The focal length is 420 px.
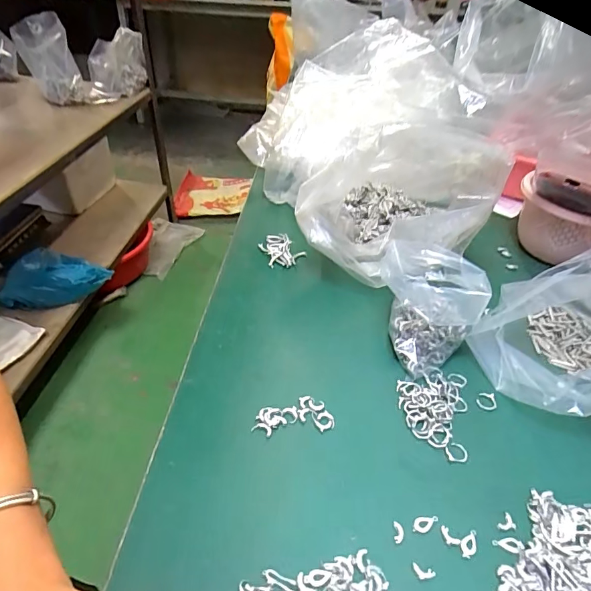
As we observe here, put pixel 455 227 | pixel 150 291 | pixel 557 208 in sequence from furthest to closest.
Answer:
1. pixel 150 291
2. pixel 557 208
3. pixel 455 227

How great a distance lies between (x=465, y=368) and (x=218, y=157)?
2.152 meters

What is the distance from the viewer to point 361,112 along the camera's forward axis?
0.612 meters

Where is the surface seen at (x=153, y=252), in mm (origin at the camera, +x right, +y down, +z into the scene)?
(-600, -179, 1755)

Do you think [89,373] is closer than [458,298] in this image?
No

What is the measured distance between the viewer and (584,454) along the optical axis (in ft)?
1.175

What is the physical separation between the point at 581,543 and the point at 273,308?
32.5 cm

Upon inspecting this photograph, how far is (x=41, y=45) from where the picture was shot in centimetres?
131.2

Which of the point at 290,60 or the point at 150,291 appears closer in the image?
the point at 290,60

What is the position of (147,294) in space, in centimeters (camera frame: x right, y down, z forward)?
(-54.1, -0.4, 151.6)

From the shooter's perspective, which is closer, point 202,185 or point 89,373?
point 89,373

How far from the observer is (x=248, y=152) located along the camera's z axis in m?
0.727

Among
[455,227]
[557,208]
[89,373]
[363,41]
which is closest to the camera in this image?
[455,227]

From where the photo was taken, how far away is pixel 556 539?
0.298m

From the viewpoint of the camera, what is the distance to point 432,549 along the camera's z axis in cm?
28.9

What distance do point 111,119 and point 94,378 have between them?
30.79 inches

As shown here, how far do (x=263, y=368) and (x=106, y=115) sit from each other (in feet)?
3.843

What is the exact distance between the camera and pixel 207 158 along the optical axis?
7.501ft

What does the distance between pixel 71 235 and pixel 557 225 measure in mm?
1495

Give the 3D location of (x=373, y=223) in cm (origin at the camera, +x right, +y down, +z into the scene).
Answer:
(10.4, -9.6, 57.0)

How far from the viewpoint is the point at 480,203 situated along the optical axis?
45.0 centimetres

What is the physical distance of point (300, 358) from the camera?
41.5 cm

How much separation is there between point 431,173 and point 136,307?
3.877 feet
